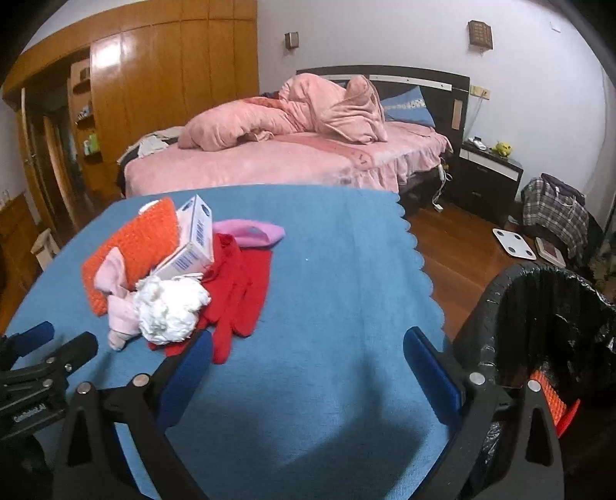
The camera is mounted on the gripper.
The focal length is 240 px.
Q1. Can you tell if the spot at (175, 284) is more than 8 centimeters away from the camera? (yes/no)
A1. yes

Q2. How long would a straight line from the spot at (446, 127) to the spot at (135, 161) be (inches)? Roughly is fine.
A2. 88 inches

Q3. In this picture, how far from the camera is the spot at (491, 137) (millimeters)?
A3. 1253 millimeters

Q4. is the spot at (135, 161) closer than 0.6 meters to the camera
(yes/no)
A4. no

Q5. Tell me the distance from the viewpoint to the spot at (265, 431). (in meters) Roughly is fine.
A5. 0.11 meters

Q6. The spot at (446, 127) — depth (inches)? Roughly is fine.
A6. 57 inches

